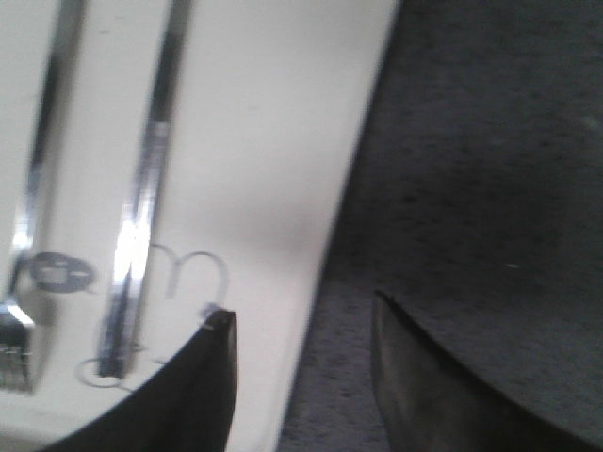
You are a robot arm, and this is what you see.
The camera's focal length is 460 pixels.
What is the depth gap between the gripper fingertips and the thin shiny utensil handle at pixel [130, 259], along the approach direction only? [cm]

8.7 cm

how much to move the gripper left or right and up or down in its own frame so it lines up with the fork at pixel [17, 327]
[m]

0.121 m left and 0.042 m down

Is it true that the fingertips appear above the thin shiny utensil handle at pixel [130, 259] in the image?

no

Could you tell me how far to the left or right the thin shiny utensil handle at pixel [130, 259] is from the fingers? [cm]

7.8 cm left

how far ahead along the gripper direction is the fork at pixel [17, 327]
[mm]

69 mm

